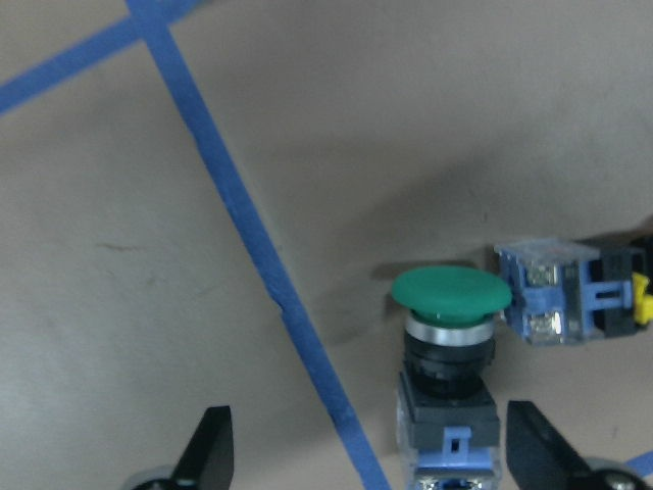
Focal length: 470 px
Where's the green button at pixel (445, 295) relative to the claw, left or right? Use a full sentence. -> Measured against the claw, the green button at pixel (445, 295) lies right.
